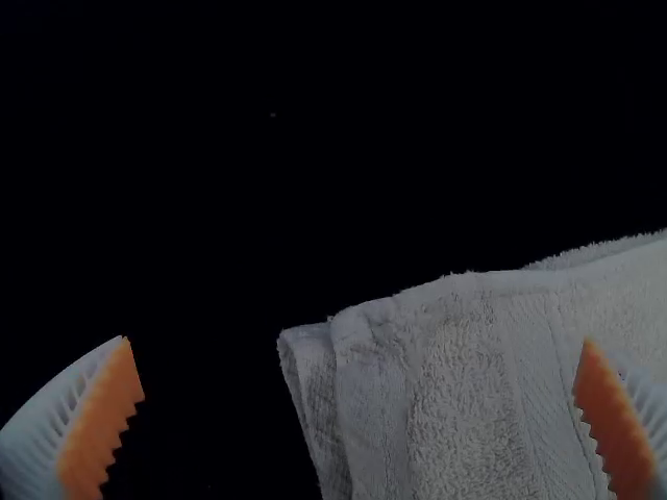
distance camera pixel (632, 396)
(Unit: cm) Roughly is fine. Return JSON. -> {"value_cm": 9}
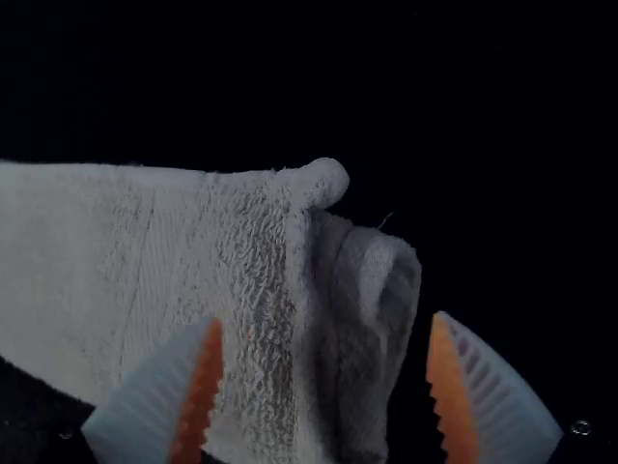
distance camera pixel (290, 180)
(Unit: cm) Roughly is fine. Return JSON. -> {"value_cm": 13}
